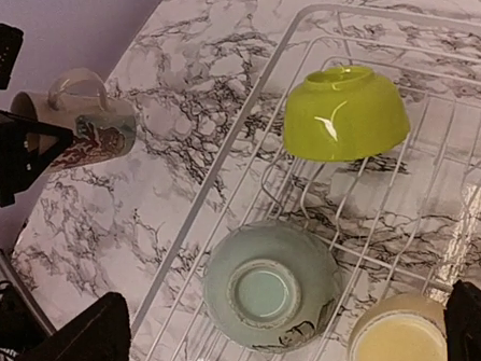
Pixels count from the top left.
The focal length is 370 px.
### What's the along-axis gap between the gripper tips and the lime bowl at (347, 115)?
about 18.6 centimeters

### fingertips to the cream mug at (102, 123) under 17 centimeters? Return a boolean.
false

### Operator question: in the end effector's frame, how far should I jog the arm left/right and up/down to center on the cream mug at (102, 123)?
19.5 centimeters left and 7.1 centimeters down

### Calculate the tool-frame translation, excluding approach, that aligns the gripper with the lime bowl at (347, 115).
4.8 centimeters right and 2.3 centimeters down

